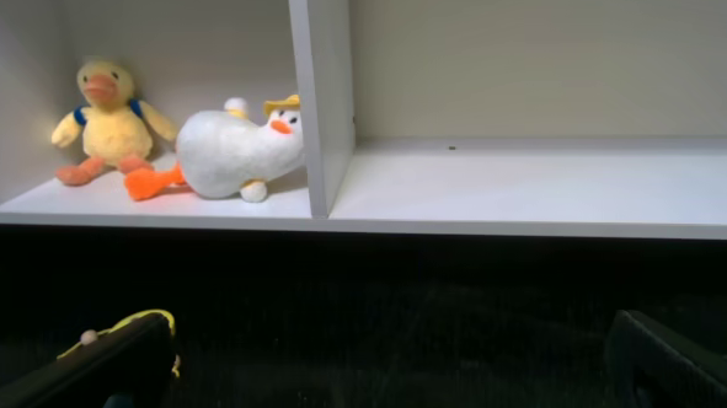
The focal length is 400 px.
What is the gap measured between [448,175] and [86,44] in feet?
1.380

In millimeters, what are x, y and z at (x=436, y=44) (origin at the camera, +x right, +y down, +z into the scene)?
(80, -175, 440)

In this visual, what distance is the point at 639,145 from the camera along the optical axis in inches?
17.39

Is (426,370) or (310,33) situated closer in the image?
(310,33)

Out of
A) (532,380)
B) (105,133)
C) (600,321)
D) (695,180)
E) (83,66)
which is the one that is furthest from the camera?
(83,66)

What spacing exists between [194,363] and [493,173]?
309 mm

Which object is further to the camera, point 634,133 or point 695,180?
point 634,133

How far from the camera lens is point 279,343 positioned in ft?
1.071

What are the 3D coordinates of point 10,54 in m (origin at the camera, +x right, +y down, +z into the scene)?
(-0.332, -0.141, 0.377)

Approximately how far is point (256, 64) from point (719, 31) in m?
0.491

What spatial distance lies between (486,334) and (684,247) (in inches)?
9.91

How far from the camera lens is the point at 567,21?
0.421 meters

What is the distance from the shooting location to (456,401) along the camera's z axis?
27.5 centimetres

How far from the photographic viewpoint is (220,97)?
18.20 inches

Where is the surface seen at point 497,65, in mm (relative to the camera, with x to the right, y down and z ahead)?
(149, -154, 446)

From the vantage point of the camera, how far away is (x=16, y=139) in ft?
1.259

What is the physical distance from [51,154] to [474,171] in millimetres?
439

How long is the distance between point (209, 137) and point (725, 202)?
422mm

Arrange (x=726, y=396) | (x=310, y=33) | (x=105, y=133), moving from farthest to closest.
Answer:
(x=105, y=133), (x=310, y=33), (x=726, y=396)

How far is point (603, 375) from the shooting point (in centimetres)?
28.5

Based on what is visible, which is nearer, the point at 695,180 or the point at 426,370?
the point at 426,370

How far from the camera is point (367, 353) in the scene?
31.4 centimetres

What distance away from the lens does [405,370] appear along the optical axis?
0.298 metres
